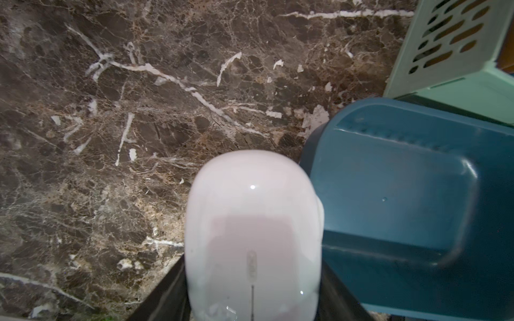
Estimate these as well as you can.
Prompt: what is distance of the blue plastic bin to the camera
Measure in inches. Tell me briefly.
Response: About 8.5 inches from the camera.

